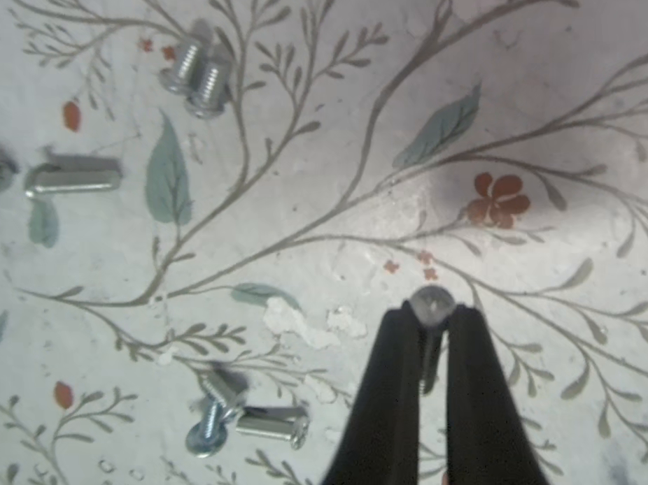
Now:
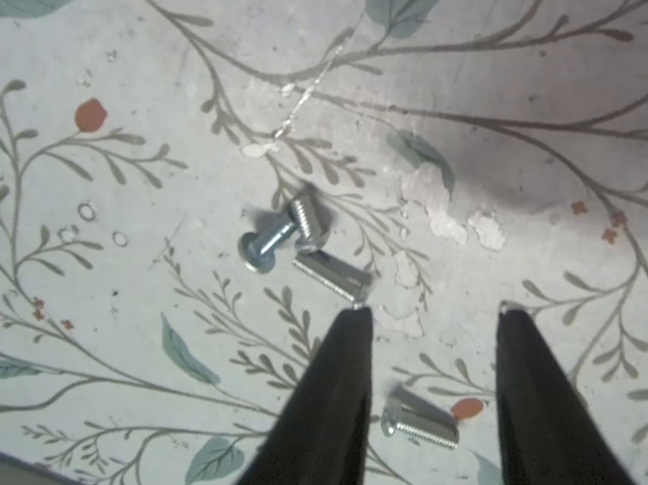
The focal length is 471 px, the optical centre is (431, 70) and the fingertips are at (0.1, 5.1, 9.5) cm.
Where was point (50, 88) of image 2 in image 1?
[32, 390]
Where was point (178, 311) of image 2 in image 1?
out of view
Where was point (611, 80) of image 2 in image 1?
[332, 160]
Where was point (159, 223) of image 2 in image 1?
[149, 448]
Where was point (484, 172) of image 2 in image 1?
[309, 281]
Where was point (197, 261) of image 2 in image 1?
[191, 463]
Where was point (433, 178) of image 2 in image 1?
[282, 307]
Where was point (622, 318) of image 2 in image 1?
[497, 333]
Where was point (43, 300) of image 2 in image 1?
out of view
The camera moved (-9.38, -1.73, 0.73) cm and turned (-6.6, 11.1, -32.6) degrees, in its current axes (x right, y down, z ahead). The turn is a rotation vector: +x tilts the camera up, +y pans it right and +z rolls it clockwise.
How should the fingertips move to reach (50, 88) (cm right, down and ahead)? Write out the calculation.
Match in image 1: (32, 390)
Lens distortion: small
With the camera's turn undone = (32, 390) rotated by (6.6, -11.1, 32.6) degrees = (-260, 49)
Shift in x = -260 - 50 = -310 px
Pixels from centre = -260 - 431 = -691 px
Depth = (focal length * move right - pixels from centre * move ahead) / shift = (471 * (-9.38) - (-691) * 0.73) / (-310) = (-4417.98 - (-504.43)) / (-310) = -3913.55 / (-310) = 12.6 cm
Right of the camera = (x - centre x) * depth / focal length = (50 - 431) * 12.6 / 471 = -10.2 cm
Down from the camera = (y - centre y) * depth / focal length = (88 - 70) * 12.6 / 471 = 0.5 cm
From the fingertips = (right, down, depth) - fingertips = (-10.2, 0.5, 12.6) - (0.1, 5.1, 9.5) = (-10.3, -4.6, 3.1) cm
Between the fingers? no
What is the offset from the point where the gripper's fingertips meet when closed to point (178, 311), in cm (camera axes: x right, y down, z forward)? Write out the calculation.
Match in image 1: out of view, so can't triangulate
Depth ~ 15.0 cm
Right of the camera ~ -8.1 cm
Down from the camera ~ 7.2 cm
From the fingertips = (right, down, depth) - fingertips = (-8.1, 7.2, 15.0) - (0.1, 5.1, 9.5) = (-8.2, 2.1, 5.5) cm
Between the fingers? no
